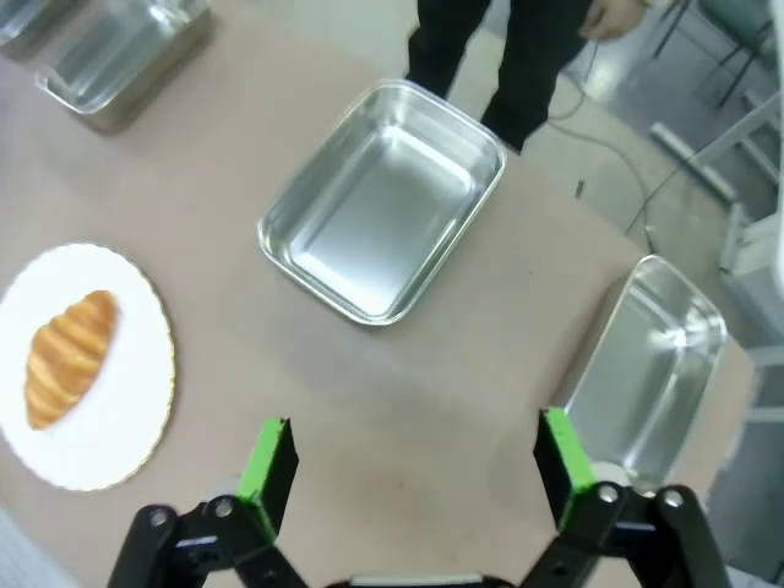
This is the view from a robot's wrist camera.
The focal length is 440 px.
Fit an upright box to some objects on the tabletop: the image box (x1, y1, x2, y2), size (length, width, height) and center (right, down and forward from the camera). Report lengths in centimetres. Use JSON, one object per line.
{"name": "silver metal tray", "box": [556, 256, 726, 492], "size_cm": [17.5, 13.9, 5.4], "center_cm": [21.8, 6.4, 34.0]}
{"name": "silver metal tray", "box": [258, 81, 506, 325], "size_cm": [18.5, 12.9, 5.1], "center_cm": [-0.5, -7.5, 35.2]}

